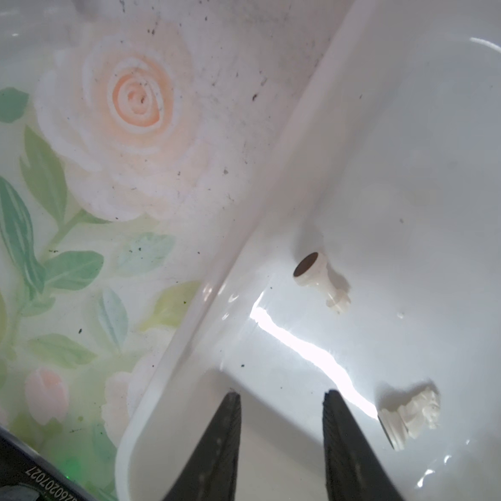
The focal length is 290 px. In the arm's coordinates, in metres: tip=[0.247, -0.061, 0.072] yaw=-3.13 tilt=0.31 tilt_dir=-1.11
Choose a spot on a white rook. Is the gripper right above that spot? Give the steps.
White rook: at (322, 281)
Where the gripper would land: (295, 327)
Offset right in the picture ≈ 0.013 m
Offset up in the picture ≈ 0.025 m
Picture right, in the arm's axes = (cos(yaw), sin(yaw)) = (cos(-3.13), sin(-3.13)) = (-1.000, -0.012)
Picture up, in the arm's axes = (-sin(yaw), cos(yaw)) = (0.012, -1.000)
Move = offset right · picture right + offset up · picture up = 0.013 · (-1.000, -0.012) + 0.025 · (0.012, -1.000) = (-0.013, -0.025) m
Target = tip + move = (0.247, -0.061) + (-0.013, -0.025) = (0.234, -0.086) m
Length of the move = √((-0.013)² + (-0.025)²) = 0.028 m
Lined up (within 0.02 m)? 0.028 ≥ 0.02, so no
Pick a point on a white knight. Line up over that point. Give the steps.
White knight: at (411, 415)
Where the gripper would land: (295, 327)
Offset right in the picture ≈ 0.061 m
Offset up in the picture ≈ -0.044 m
Picture right, in the arm's axes = (cos(yaw), sin(yaw)) = (cos(-3.13), sin(-3.13)) = (-1.000, -0.012)
Picture up, in the arm's axes = (-sin(yaw), cos(yaw)) = (0.012, -1.000)
Move = offset right · picture right + offset up · picture up = 0.061 · (-1.000, -0.012) + (-0.044) · (0.012, -1.000) = (-0.062, 0.043) m
Target = tip + move = (0.247, -0.061) + (-0.062, 0.043) = (0.185, -0.018) m
Length of the move = √((-0.062)² + 0.043²) = 0.075 m
Lined up to begin with (within 0.02 m)? 0.075 ≥ 0.02, so no
